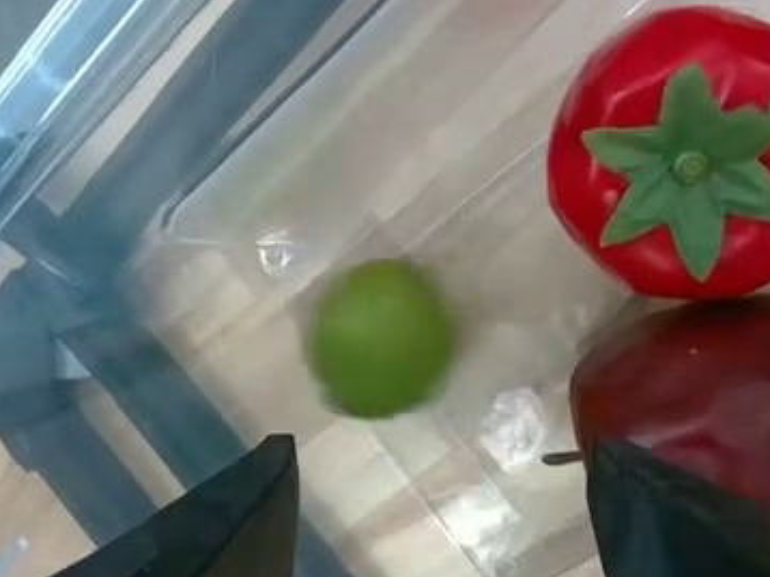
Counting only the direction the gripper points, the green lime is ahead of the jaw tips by 4 inches.
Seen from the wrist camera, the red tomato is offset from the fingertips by 2 inches to the right.
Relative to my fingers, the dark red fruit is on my right.
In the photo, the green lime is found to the left of the gripper.
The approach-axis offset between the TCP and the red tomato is 2 inches.
